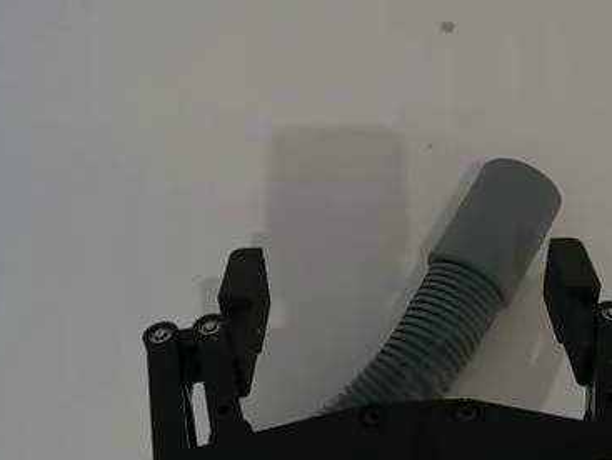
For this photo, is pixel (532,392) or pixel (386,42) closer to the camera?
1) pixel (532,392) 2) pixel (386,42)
1
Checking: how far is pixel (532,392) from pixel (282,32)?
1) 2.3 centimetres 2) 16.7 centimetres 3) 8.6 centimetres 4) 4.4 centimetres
2
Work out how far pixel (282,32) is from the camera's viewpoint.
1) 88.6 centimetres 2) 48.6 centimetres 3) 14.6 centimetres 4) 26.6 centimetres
4
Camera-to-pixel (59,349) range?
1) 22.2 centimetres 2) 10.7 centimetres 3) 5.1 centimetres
1
